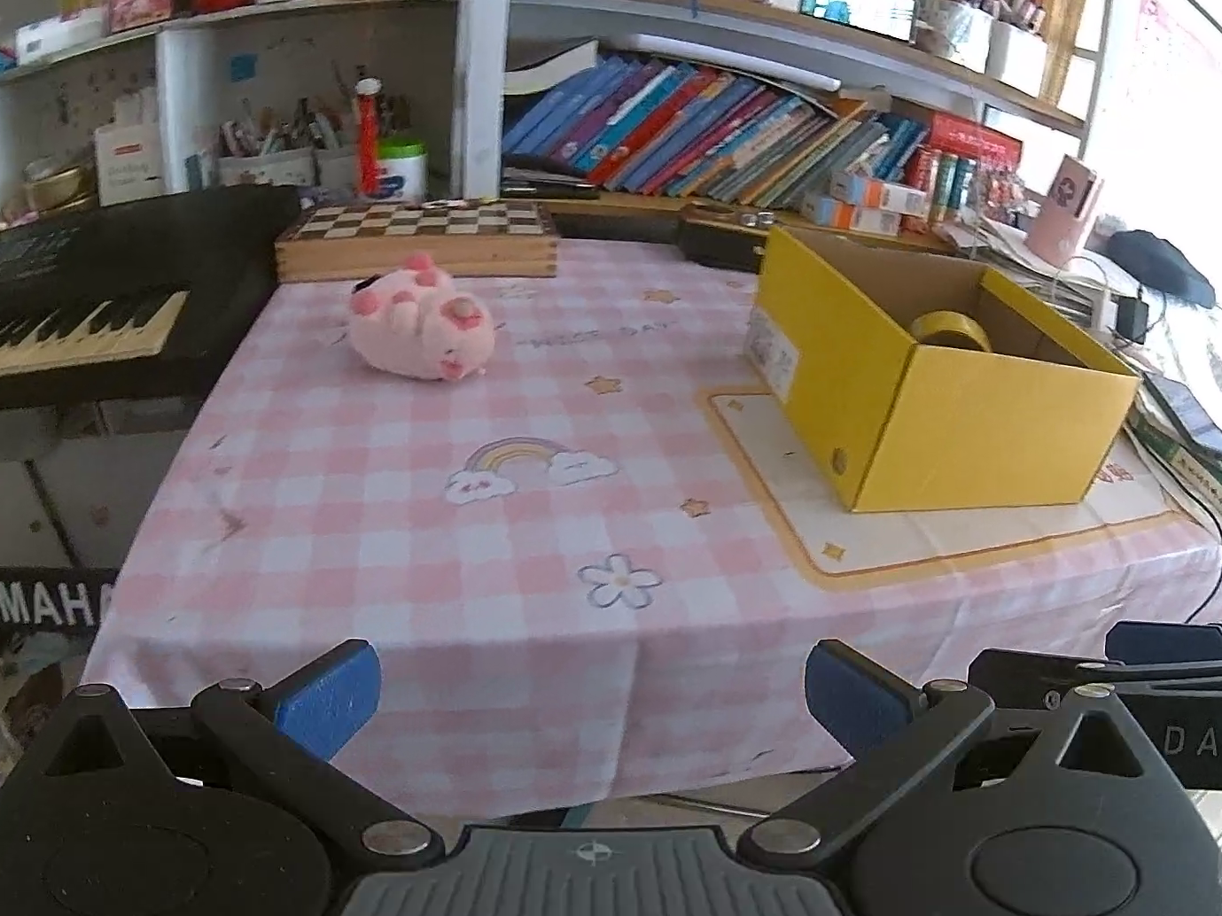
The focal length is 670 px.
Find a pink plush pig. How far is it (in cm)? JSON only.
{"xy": [424, 322], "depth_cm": 43.0}
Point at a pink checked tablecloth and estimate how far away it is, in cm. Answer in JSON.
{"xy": [455, 538], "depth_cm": 34.5}
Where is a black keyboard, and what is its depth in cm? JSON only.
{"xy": [38, 316], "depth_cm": 50.0}
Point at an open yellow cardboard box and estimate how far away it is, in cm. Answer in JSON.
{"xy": [969, 405], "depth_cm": 34.7}
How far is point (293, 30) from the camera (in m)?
0.766
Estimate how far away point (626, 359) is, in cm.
52.4
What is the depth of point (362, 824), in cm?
6.1
